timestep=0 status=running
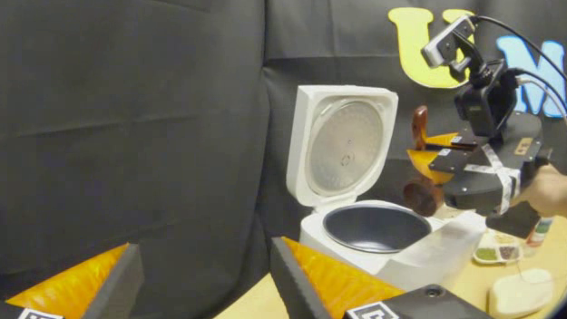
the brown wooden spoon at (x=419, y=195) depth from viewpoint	31.3 centimetres
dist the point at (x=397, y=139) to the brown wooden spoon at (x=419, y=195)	76.5 centimetres
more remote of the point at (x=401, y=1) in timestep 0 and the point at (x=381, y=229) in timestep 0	The point at (x=401, y=1) in timestep 0
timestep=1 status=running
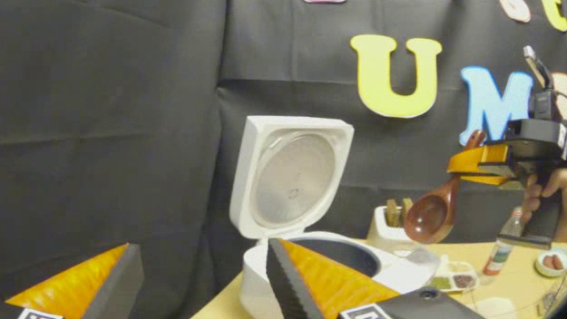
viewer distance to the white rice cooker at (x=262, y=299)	48.9 centimetres
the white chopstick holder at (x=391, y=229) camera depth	61.8 centimetres
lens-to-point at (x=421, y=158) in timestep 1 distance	99.4 centimetres
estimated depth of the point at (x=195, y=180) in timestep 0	93.9 centimetres
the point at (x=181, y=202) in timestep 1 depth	104.1 centimetres
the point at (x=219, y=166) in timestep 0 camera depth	102.0 centimetres
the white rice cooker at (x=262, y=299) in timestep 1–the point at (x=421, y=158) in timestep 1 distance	79.2 centimetres
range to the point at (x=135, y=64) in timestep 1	72.8 centimetres
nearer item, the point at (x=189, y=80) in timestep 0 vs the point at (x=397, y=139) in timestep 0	The point at (x=189, y=80) in timestep 0
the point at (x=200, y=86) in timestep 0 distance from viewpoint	88.1 centimetres
